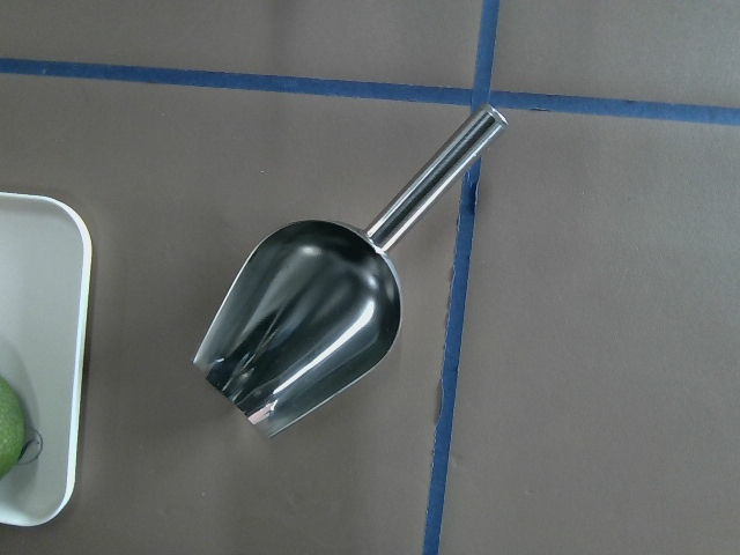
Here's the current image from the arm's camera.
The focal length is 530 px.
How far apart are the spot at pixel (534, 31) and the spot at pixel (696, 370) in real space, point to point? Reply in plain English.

Best guess: 23.0 centimetres.

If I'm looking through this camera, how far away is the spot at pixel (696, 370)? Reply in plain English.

Looks like 32.8 centimetres.

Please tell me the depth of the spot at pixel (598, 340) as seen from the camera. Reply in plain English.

33.2 centimetres, roughly.

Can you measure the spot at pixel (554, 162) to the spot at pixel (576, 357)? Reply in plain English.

Roughly 12.2 centimetres in a straight line.

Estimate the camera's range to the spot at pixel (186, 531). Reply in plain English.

I'd say 36.5 centimetres.

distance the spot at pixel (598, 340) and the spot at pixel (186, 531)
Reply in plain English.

I'd say 30.1 centimetres.

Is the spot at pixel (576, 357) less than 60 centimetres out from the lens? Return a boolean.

True

